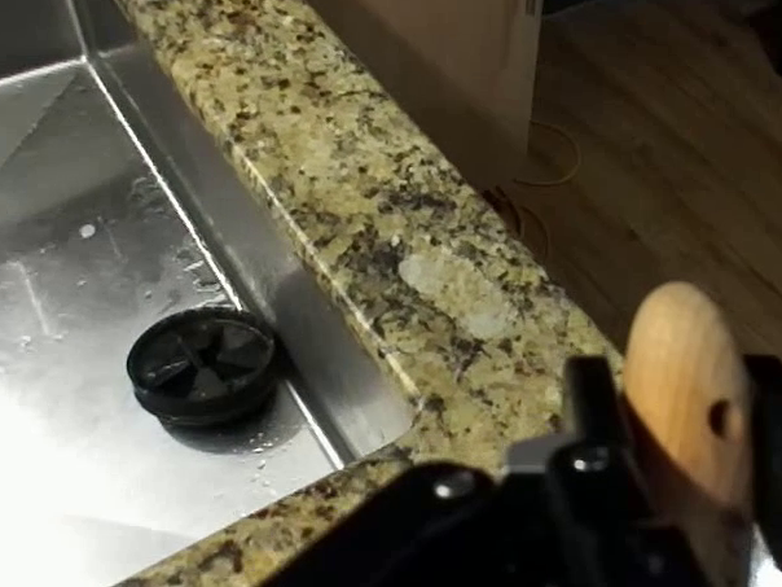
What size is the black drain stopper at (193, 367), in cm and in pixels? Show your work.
Actual size ≈ 8.5 cm
Endpoints: (127, 367), (275, 367)
Apparent size = 275 - 127 = 148 px
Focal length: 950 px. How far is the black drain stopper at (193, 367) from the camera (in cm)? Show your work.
Depth = focal length · actual size / apparent size = 950 · 8.5 / 148 = 54.6 cm
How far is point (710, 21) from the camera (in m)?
2.072
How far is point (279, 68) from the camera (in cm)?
51.9
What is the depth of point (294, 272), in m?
0.477
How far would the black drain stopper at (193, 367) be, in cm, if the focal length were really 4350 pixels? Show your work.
Depth = focal length · actual size / apparent size = 4350 · 8.5 / 148 = 249.8 cm
